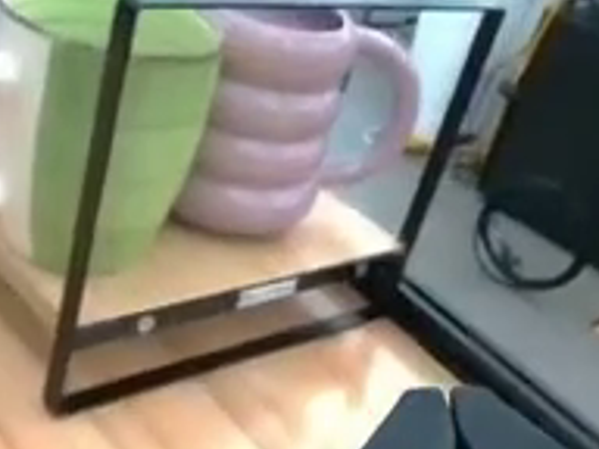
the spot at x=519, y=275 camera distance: 95.1 in
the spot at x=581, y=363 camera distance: 84.8 in
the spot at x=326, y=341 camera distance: 20.2 in
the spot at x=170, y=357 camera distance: 18.3 in
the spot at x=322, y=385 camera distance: 18.9 in
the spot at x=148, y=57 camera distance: 14.4 in
